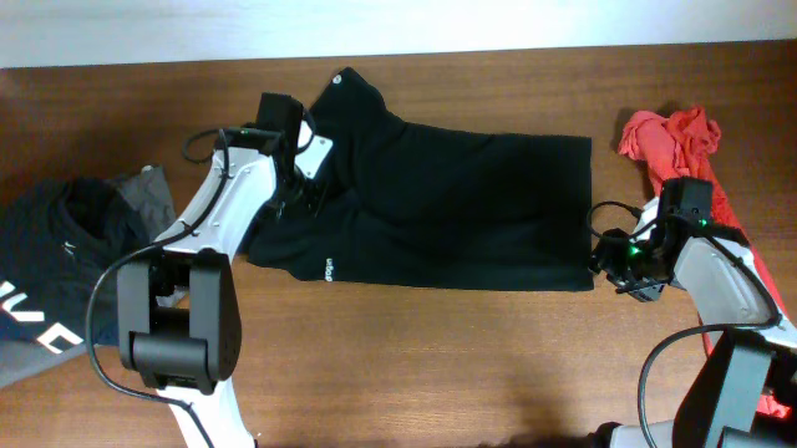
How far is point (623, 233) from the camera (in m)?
0.810
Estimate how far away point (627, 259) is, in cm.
78.3
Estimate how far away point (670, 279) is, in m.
0.719
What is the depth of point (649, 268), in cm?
73.6
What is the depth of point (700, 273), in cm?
58.5
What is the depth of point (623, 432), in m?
0.665
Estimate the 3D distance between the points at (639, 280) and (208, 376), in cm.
56.7
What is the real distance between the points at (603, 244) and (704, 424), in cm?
39.6
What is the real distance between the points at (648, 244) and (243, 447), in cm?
57.6
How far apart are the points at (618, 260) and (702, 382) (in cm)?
34.1
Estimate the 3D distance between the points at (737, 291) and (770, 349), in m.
0.075
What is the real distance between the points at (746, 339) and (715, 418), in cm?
6.7
